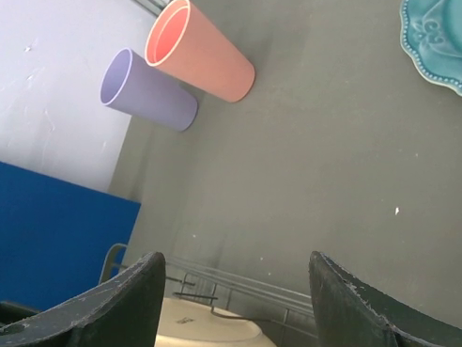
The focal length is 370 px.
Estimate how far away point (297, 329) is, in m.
0.357
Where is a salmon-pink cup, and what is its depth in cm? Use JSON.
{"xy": [186, 47], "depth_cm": 41.3}
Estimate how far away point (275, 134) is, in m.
0.447
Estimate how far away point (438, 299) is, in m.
0.278
